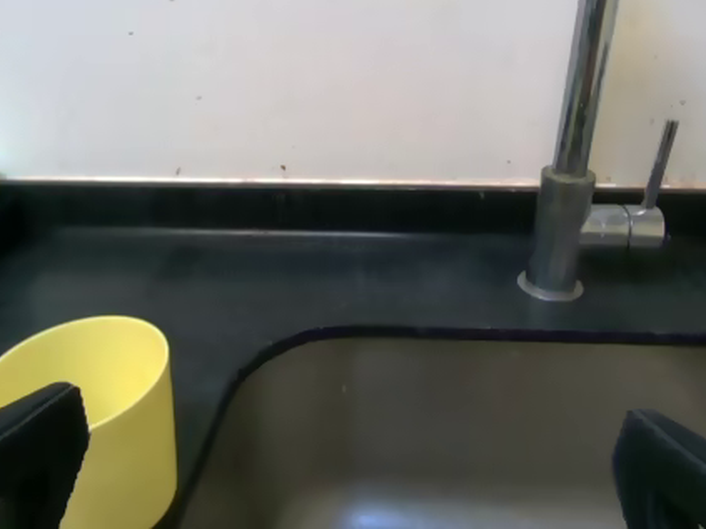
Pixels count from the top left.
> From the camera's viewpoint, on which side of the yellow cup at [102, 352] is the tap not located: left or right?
Left.
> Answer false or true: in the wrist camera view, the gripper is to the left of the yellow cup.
False.
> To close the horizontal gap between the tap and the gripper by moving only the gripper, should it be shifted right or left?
Right.
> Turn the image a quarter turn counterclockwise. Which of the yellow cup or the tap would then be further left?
The tap.
